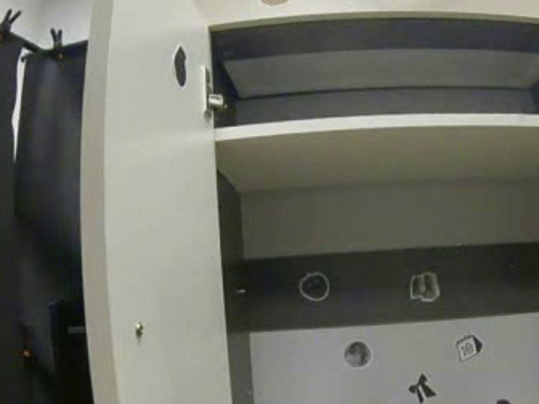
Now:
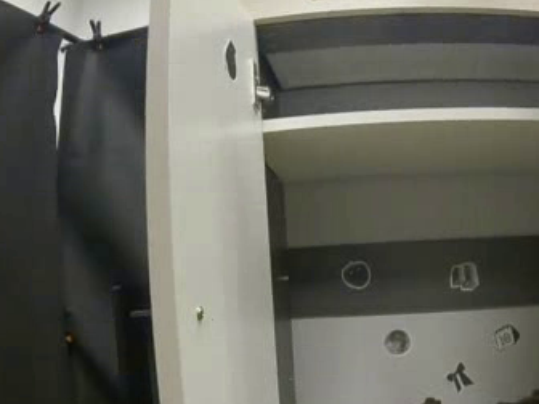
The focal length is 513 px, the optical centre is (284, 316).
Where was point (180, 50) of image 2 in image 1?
[122, 56]
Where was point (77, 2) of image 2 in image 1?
[40, 10]
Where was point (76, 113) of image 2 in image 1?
[34, 123]
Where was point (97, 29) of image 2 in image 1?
[57, 38]
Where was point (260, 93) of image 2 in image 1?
[212, 101]
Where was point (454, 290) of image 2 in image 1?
[415, 301]
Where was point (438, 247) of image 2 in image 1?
[397, 257]
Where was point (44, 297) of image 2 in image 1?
[1, 310]
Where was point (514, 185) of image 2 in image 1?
[474, 193]
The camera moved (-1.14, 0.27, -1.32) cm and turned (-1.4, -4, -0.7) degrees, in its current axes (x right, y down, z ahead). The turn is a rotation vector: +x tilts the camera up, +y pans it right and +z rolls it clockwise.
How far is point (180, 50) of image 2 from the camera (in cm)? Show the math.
Match in image 1: (122, 56)
Lens distortion: too large to triangulate
Estimated depth ≈ 27.6 cm
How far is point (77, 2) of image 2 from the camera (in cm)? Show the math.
Match in image 1: (40, 10)
Lens distortion: too large to triangulate
Estimated depth ≈ 169.0 cm
